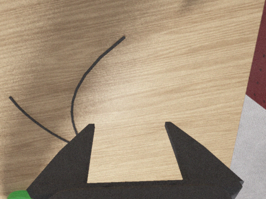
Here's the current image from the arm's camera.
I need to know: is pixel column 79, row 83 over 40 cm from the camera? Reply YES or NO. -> NO
